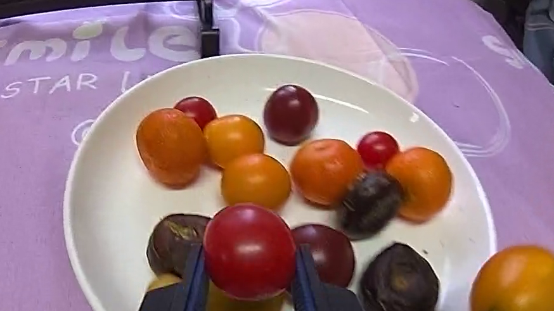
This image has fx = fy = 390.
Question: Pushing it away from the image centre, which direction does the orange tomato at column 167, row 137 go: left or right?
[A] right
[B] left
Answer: B

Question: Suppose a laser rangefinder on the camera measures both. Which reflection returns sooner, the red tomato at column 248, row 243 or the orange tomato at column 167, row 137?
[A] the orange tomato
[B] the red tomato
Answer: B

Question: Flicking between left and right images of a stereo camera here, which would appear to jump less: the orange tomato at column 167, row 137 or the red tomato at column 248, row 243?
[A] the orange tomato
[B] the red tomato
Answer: A

